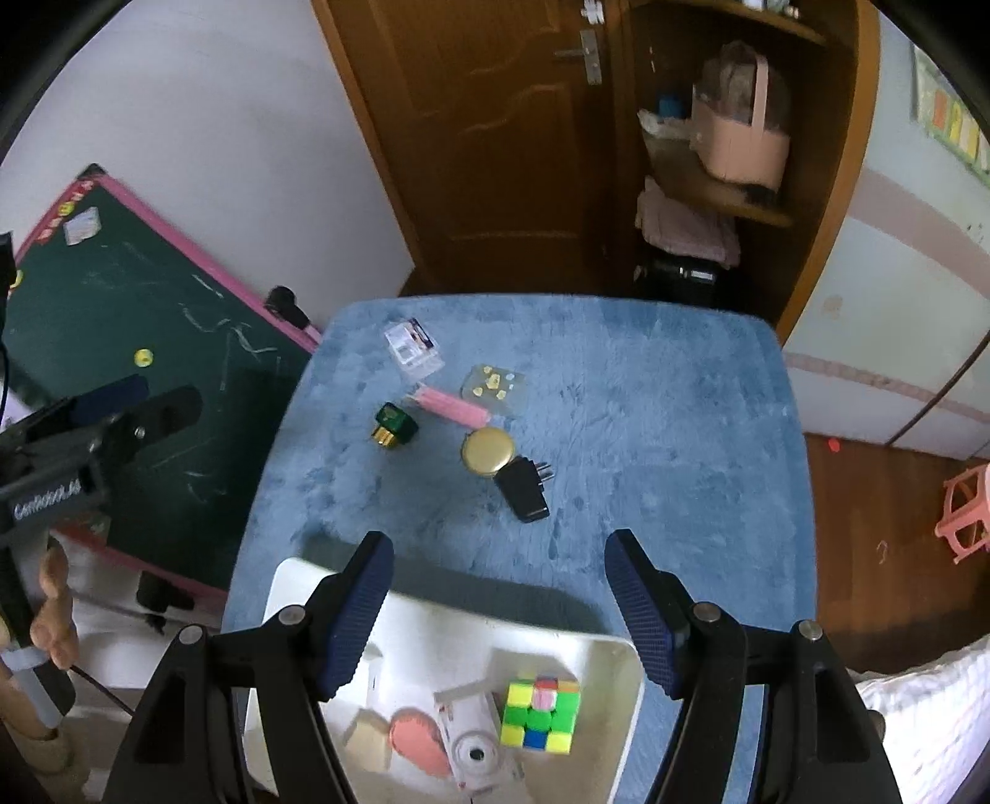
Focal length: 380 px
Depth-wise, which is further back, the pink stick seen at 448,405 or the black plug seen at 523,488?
the pink stick
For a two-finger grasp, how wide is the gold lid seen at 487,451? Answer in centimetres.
5.3 centimetres
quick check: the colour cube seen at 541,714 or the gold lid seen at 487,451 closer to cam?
the colour cube
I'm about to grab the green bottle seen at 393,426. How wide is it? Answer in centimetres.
4.6 centimetres
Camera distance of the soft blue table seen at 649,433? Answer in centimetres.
37.3 centimetres
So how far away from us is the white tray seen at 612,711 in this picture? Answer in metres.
0.242 metres
